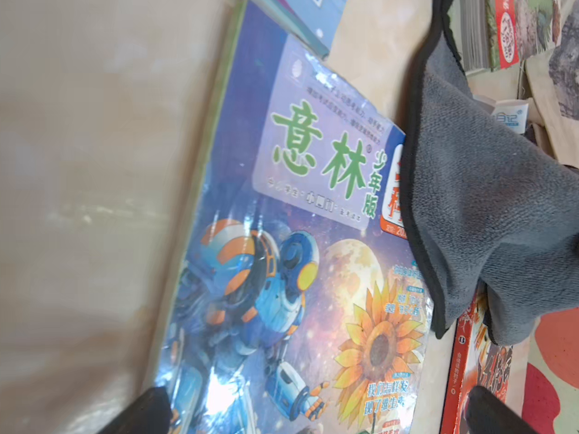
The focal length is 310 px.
Should I tell a person facing the camera to turn to their left from the book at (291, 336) to find the sunflower?
yes
Suppose the sunflower is rotated so it points at the book. Does it then point left or right in the camera's view?
left
